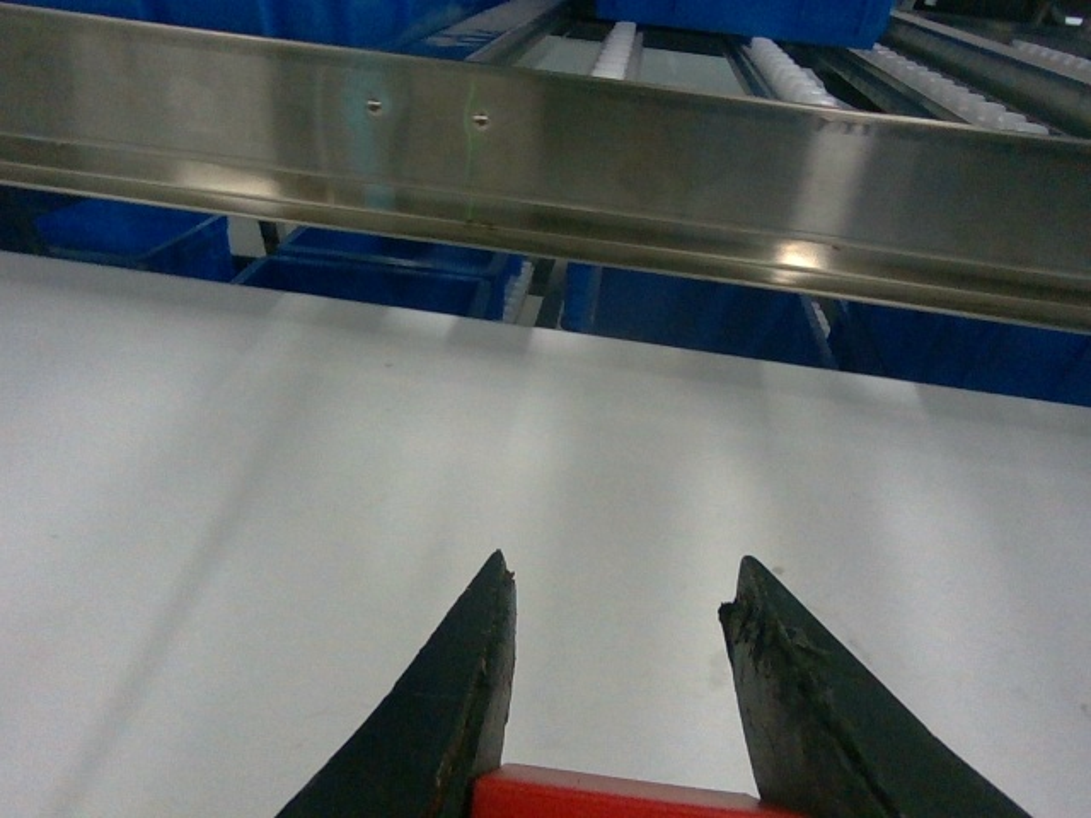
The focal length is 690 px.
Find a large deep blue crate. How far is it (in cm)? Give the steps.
Pixel: (854, 24)
Endpoints: (652, 23), (887, 23)
Apparent size = 887 - 652 = 235 px
Actual size: about 27.1 cm
Distance from the camera = focal length * actual size / apparent size = 690 * 27.1 / 235 = 79.6 cm
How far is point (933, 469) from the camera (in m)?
0.43
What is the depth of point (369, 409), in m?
0.43
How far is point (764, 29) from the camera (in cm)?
79.3
